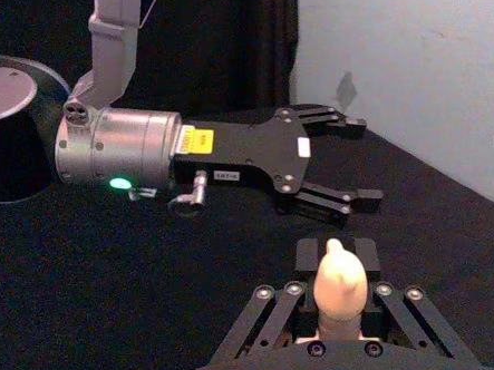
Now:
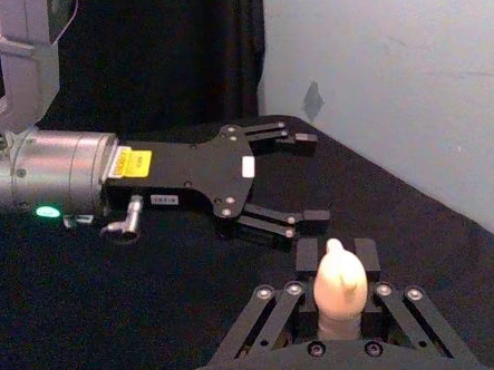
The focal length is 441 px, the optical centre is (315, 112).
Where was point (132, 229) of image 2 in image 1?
[199, 201]
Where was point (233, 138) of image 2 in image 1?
[288, 120]
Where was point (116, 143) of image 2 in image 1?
[180, 122]
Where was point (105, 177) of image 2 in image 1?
[173, 153]
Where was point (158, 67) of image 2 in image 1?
[195, 55]
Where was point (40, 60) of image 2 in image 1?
[126, 41]
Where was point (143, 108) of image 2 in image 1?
[180, 95]
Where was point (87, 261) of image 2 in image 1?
[141, 235]
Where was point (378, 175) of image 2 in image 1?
[413, 164]
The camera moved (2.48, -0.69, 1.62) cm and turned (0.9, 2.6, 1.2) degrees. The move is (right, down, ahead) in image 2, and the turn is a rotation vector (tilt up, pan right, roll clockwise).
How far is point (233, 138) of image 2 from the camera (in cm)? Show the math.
In image 1: (288, 120)
Lens distortion: small
With the camera's turn undone = (288, 120) rotated by (-0.9, -2.6, -1.2) degrees = (268, 128)
Parallax in x = 268 − 233 = 35 px
Pixels from centre = 268 − 315 = -47 px
Depth = (focal length × move right − pixels from centre × move ahead) / parallax = (441 × 2.48 − (-47) × 1.62) / 35 = (1093.68 − (-76.14)) / 35 = 1169.82 / 35 = 33.4 cm
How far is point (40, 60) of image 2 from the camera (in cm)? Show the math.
In image 1: (126, 41)
Lens distortion: small
With the camera's turn undone = (126, 41) rotated by (-0.9, -2.6, -1.2) degrees = (101, 51)
Parallax in x = 101 − 40 = 61 px
Pixels from centre = 101 − 315 = -214 px
Depth = (focal length × move right − pixels from centre × move ahead) / parallax = (441 × 2.48 − (-214) × 1.62) / 61 = (1093.68 − (-346.68)) / 61 = 1440.36 / 61 = 23.6 cm
